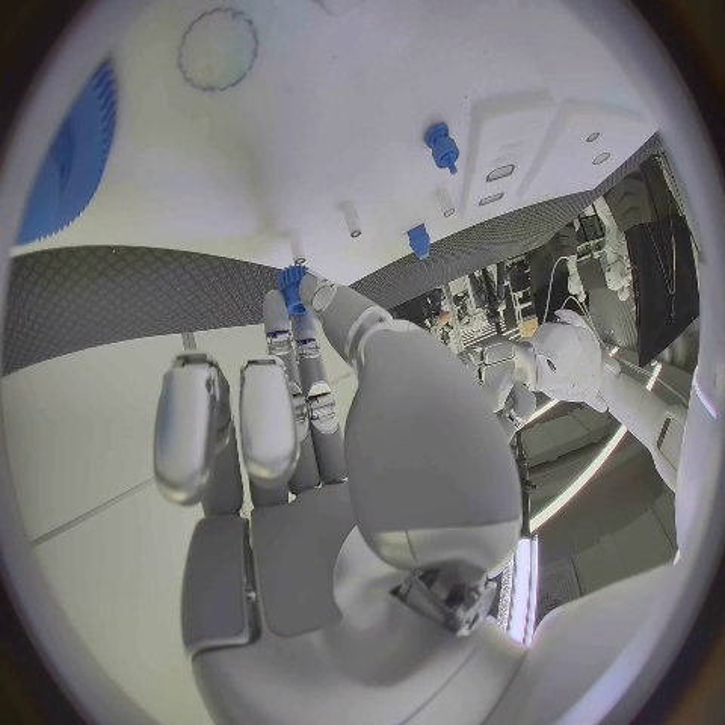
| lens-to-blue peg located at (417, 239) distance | 18 cm |
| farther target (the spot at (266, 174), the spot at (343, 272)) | the spot at (343, 272) |
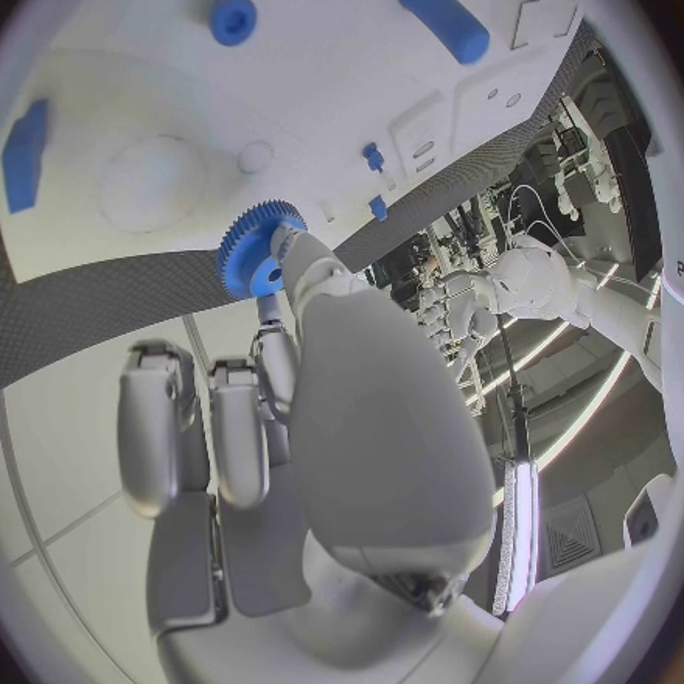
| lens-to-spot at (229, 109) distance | 7 cm |
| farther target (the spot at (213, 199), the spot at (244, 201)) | the spot at (244, 201) |
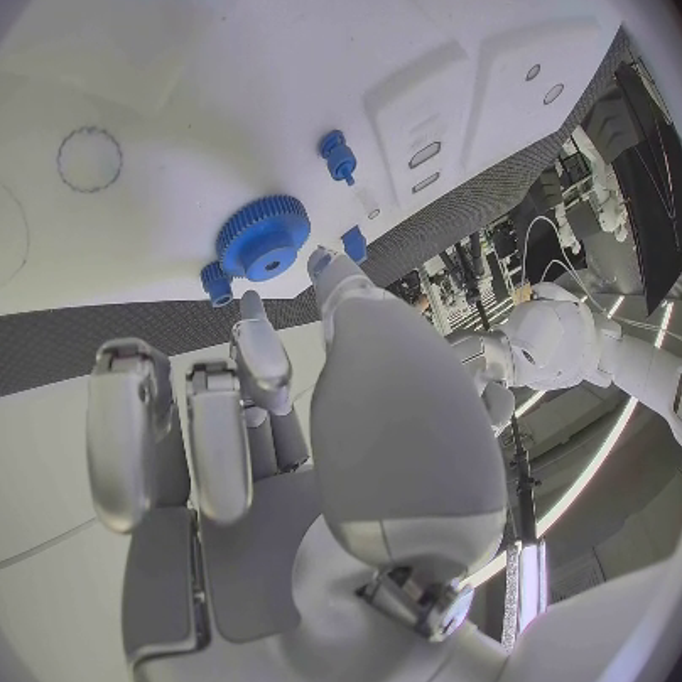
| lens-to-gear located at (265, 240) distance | 12 cm |
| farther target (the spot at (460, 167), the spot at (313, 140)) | the spot at (460, 167) |
